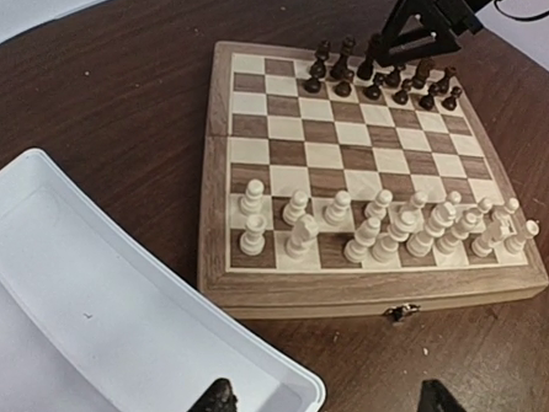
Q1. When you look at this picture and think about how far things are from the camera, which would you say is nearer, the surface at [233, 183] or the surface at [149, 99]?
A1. surface at [233, 183]

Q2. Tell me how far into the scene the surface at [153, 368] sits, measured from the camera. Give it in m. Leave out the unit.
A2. 0.245

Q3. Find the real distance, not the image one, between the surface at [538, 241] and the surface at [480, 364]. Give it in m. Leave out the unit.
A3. 0.160

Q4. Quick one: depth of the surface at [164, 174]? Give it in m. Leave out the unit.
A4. 0.337

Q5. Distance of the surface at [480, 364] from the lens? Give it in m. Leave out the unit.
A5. 0.275

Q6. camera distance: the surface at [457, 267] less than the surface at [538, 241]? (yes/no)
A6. Yes

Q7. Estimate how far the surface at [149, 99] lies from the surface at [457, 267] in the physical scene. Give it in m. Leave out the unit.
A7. 0.316

